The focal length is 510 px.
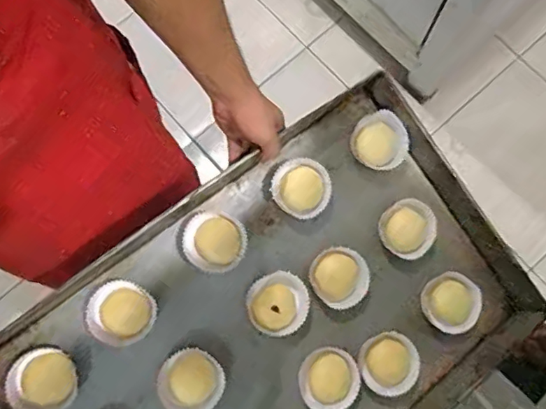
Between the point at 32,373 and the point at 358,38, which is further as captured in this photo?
the point at 358,38

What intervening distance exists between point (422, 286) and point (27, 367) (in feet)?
1.733

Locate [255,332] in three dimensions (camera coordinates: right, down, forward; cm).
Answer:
(-2.3, 16.9, 67.4)

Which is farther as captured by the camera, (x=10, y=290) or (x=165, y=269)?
(x=10, y=290)

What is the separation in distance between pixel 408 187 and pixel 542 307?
239 millimetres

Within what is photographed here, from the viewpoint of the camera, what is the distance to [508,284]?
0.708m

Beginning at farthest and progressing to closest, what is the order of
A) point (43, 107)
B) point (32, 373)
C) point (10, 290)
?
point (10, 290) > point (43, 107) > point (32, 373)

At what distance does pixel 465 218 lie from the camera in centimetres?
72.4

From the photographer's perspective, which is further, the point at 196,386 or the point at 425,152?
the point at 425,152

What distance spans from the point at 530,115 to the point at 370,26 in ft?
1.719

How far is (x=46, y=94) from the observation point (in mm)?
677

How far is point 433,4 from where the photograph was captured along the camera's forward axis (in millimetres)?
1020

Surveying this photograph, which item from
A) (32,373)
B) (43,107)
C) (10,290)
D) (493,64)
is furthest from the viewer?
(493,64)

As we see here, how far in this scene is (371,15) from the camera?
1.203 meters

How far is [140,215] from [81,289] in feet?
0.578

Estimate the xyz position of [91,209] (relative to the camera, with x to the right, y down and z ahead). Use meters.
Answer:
(-0.271, 0.007, 0.754)

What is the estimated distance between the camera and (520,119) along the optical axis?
4.658 ft

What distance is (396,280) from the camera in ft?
2.384

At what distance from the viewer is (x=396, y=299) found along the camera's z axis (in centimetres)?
72.1

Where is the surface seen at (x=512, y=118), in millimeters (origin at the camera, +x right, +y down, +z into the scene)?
(662, -237, 1424)

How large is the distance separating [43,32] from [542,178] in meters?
1.296

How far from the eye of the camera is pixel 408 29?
1.127 meters

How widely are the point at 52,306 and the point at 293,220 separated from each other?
33.2 centimetres
